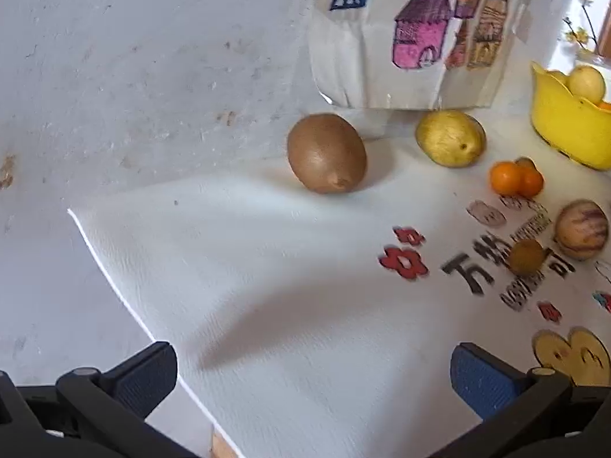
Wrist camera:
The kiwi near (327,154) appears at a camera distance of 27.5 centimeters.
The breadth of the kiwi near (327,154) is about 5.4 centimeters.
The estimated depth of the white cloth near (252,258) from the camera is 23.0 centimeters.
